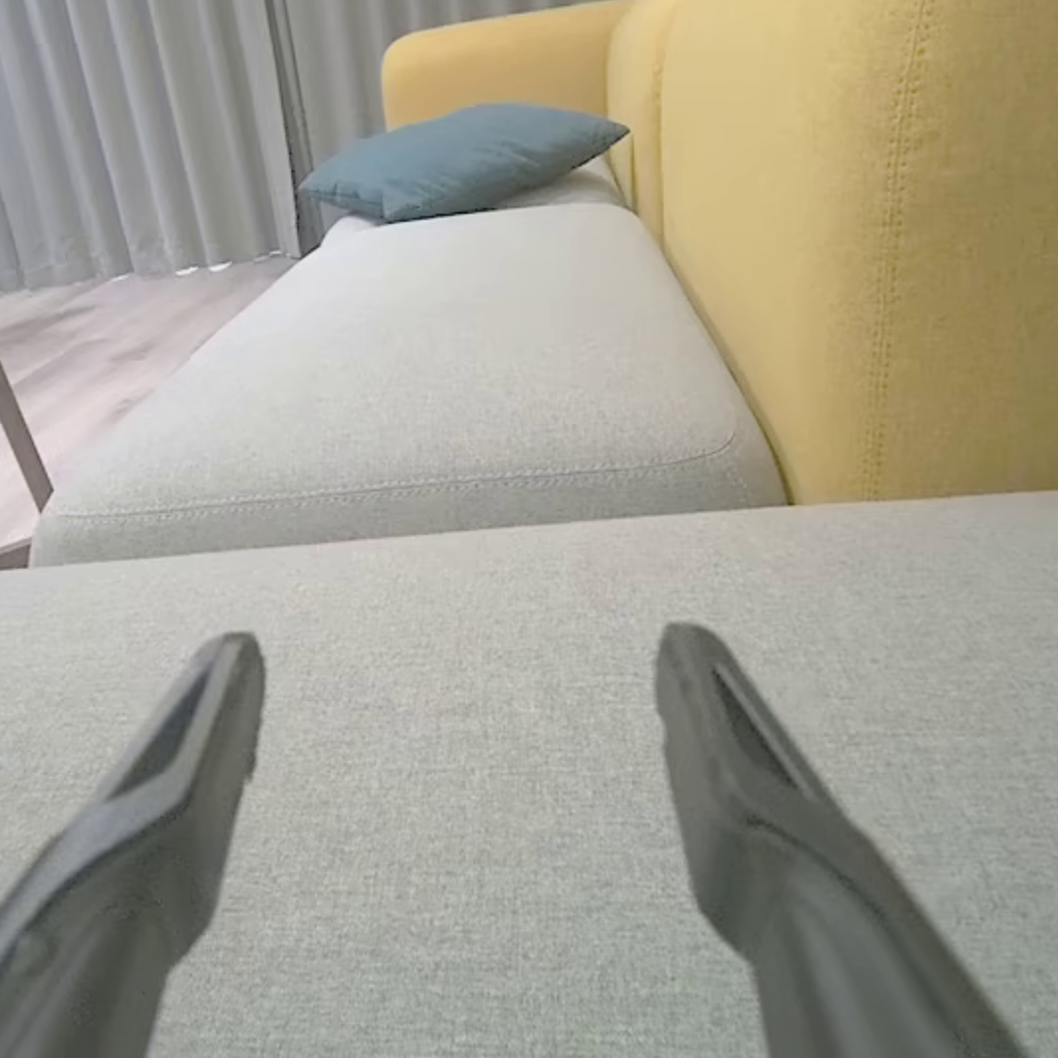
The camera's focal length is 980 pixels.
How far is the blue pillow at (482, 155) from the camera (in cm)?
177.8
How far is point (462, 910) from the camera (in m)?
0.265
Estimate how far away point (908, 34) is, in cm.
49.5
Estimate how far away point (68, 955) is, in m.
0.070
